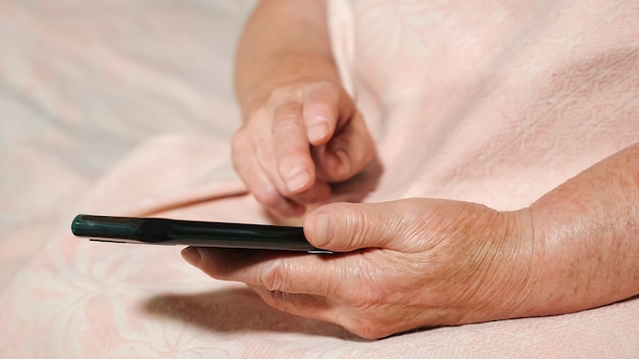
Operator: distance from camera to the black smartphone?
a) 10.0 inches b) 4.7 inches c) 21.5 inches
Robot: c)
